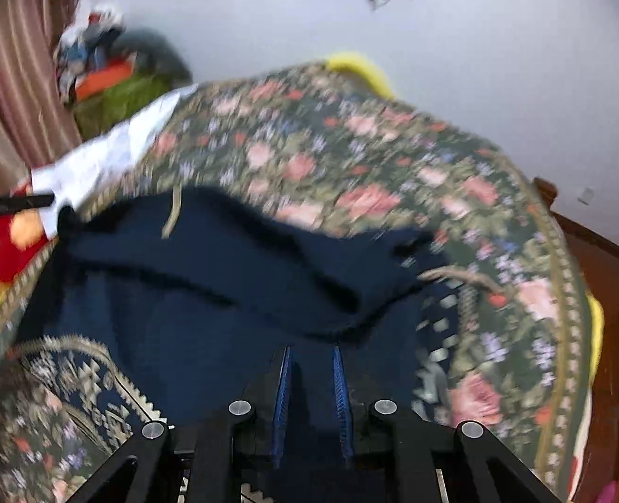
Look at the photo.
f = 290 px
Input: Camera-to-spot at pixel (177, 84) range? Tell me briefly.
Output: Roughly 1323 millimetres.
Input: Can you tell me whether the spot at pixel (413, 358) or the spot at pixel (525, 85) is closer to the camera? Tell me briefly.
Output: That would be the spot at pixel (413, 358).
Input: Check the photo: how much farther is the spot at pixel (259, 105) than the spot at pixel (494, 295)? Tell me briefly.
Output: Roughly 241 millimetres farther from the camera.
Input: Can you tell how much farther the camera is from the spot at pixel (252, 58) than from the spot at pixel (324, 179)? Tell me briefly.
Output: The spot at pixel (252, 58) is farther by 758 millimetres.
